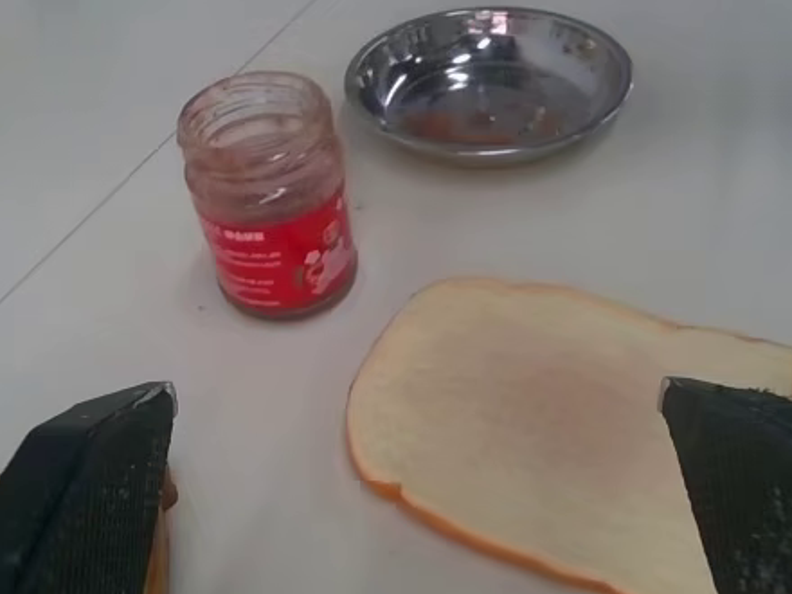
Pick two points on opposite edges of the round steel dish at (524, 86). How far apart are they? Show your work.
Real size ≈ 13.7 cm
Endpoints: (346, 86), (630, 86)
Size in pixels = 630 - 346 = 284 px
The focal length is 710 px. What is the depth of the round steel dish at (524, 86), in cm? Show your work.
Distance from the camera = focal length * real size / size in pixels = 710 * 13.7 / 284 = 34.2 cm
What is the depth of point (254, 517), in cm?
22.3
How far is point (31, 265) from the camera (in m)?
0.321
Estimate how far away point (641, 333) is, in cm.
24.5
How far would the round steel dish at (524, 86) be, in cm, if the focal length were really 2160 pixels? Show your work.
Distance from the camera = focal length * real size / size in pixels = 2160 * 13.7 / 284 = 104.2 cm
